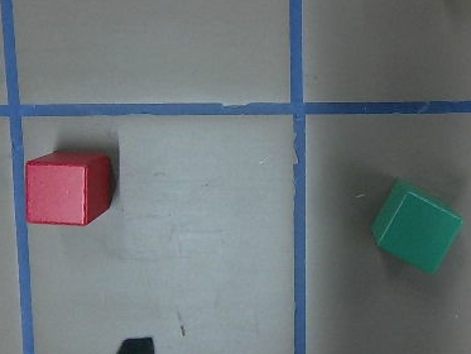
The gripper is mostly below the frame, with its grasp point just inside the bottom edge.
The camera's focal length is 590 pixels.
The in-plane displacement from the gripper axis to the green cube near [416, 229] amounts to 85mm right and 44mm down.
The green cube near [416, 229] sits 296mm from the gripper's fingertips.
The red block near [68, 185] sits 340mm from the gripper's fingertips.
